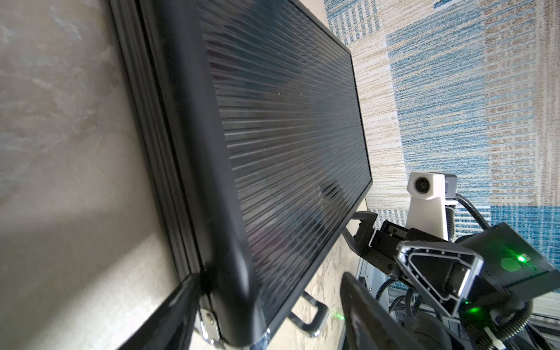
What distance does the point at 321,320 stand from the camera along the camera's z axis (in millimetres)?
131

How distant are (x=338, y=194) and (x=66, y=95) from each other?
190 mm

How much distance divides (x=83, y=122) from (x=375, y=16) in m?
0.545

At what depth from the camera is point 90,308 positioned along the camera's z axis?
0.093 metres

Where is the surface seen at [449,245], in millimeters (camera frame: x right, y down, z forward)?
(187, 74, 204)

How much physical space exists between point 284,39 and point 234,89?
77 millimetres

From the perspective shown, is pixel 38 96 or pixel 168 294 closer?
pixel 38 96

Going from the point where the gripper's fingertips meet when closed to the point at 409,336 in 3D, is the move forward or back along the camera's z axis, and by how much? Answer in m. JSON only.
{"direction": "back", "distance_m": 0.035}

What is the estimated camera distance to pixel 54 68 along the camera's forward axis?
9.0 centimetres

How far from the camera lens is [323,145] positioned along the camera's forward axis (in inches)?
6.73

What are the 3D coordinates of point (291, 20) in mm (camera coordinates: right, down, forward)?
(17, -115, 161)

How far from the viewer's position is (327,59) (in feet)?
0.676

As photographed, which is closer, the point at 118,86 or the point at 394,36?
the point at 118,86

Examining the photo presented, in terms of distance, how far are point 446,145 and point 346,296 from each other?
510 mm

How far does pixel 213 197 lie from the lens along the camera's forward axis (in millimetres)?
80

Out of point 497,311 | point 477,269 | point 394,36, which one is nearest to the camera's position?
point 477,269

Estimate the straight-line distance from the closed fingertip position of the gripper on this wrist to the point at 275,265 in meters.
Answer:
0.011

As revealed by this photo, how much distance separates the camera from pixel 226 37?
10.3 centimetres

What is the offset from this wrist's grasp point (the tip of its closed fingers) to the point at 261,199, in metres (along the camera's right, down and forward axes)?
(-0.005, -0.036, 0.012)

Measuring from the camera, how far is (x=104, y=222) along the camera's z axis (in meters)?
0.100

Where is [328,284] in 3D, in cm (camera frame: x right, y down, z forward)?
(9.0, 16.8, 30.5)

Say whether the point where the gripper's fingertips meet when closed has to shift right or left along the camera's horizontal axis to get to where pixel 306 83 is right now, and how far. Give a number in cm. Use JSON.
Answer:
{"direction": "right", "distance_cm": 3.0}

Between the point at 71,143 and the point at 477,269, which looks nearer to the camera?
the point at 71,143

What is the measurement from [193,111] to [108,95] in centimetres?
6.2

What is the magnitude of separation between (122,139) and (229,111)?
64 millimetres

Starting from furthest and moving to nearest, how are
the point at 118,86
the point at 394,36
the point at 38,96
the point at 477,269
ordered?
the point at 394,36
the point at 477,269
the point at 118,86
the point at 38,96

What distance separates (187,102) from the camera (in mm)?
80
